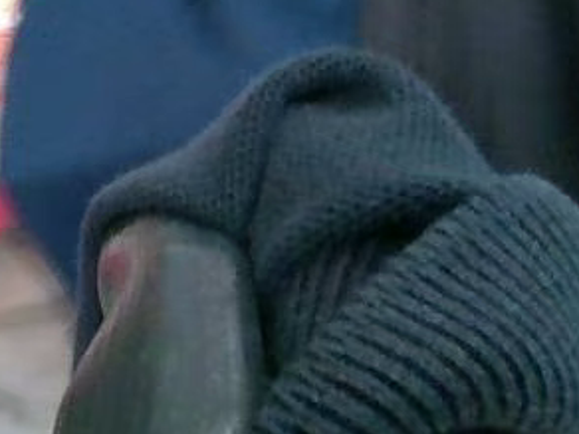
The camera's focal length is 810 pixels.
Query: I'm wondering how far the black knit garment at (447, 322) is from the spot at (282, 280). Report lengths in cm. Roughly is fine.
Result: About 2 cm.
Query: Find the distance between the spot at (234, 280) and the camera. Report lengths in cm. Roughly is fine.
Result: Roughly 7 cm from the viewpoint.
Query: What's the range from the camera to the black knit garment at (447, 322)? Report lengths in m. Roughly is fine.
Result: Somewhere near 0.06 m.
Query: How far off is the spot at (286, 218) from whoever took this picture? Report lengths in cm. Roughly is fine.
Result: 8 cm from the camera.
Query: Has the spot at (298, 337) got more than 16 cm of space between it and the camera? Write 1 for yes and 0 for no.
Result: 0
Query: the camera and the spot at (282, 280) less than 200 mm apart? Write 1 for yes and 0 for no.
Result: 1
